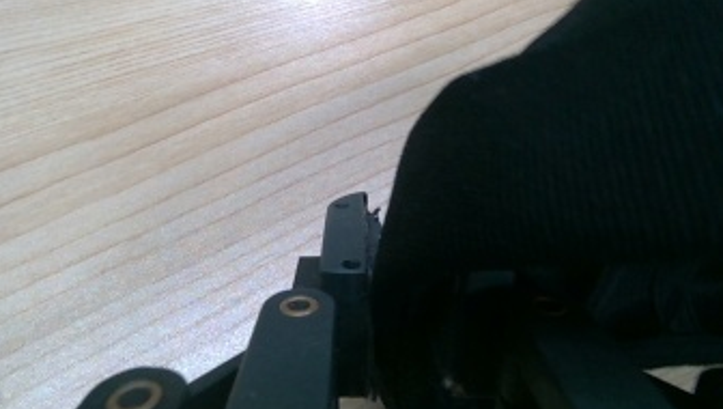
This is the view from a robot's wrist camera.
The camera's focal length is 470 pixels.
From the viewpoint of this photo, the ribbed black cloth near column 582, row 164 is 5.8 centimeters away.
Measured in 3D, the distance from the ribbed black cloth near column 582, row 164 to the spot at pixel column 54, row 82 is 15.9 centimeters.
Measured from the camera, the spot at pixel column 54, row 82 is 14.8 centimeters away.
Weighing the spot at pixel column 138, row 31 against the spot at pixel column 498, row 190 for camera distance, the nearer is the spot at pixel column 498, row 190.
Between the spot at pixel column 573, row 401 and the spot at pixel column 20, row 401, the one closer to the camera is the spot at pixel column 573, row 401.
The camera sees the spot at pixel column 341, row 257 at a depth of 8.6 centimeters.
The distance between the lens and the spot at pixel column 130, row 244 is 12.8 centimeters.
